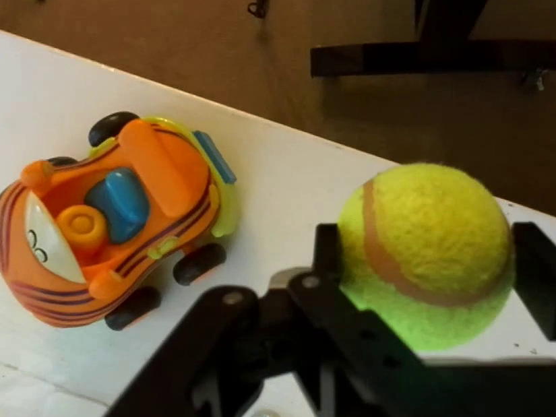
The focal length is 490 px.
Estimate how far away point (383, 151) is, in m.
1.366
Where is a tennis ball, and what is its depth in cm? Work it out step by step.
Location: (428, 243)
Endpoints: (420, 163), (433, 350)
Size in the image = √((433 − 420)² + (350 − 163)²) = 187 px
Physical size ≈ 6.0 cm
Distance = focal length × physical size ÷ size in the image = 490 × 6.0 ÷ 187 = 15.7 cm
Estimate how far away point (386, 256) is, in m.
0.147
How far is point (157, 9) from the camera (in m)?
1.433
